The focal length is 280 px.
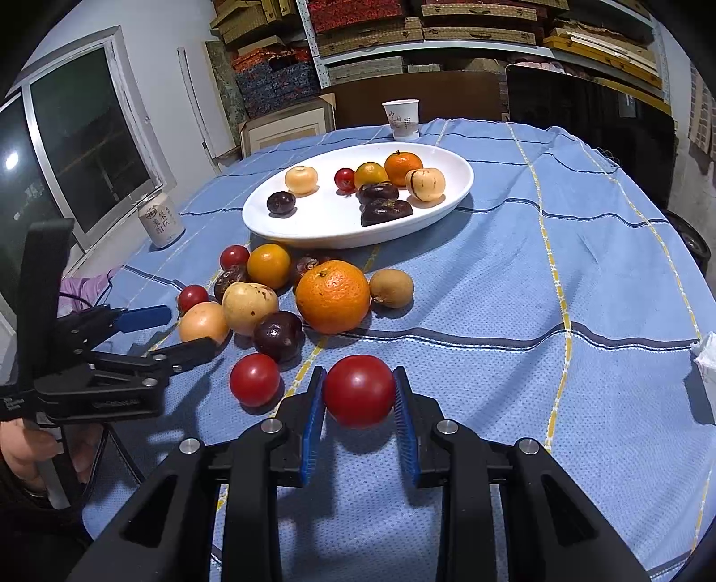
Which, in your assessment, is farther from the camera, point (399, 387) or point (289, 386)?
point (289, 386)

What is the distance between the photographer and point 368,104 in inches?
43.84

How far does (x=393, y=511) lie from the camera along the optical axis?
0.10m

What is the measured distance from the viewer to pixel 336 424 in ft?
0.45

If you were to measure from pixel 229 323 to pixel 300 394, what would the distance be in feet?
0.36

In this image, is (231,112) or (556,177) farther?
(231,112)

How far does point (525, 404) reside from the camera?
114 millimetres

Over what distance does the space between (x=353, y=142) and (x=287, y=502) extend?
0.62 metres

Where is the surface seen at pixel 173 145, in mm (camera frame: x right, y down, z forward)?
(-1006, -865, 1049)

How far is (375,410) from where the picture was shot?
0.334ft

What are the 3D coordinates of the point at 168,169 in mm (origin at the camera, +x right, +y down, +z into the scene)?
(-1021, -726, 1079)

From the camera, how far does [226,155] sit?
1.39 meters

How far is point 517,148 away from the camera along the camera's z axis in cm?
37.8

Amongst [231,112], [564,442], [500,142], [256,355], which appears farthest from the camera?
[231,112]

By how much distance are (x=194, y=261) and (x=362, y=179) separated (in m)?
0.23

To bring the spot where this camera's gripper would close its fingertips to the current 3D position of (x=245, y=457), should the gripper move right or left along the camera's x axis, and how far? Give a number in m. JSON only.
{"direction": "left", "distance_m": 0.031}

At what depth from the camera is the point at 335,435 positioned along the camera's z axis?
131mm

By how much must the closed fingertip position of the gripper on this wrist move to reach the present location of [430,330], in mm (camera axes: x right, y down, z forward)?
(42, -21, 35)

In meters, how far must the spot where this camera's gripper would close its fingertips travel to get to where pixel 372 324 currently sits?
0.06

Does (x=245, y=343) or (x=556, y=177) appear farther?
(x=556, y=177)

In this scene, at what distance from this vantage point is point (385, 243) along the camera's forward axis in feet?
0.78

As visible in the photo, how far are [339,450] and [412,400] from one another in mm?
60

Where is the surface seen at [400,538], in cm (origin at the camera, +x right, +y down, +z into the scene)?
(1.8, 10.1, 8.6)

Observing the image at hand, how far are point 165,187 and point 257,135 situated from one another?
24.45 inches

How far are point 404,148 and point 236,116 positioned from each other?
1641mm

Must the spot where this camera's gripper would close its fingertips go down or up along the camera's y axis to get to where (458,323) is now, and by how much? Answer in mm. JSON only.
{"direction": "up", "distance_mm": 25}

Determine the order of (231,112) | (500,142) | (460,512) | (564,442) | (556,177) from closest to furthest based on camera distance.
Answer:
(460,512) < (564,442) < (556,177) < (500,142) < (231,112)
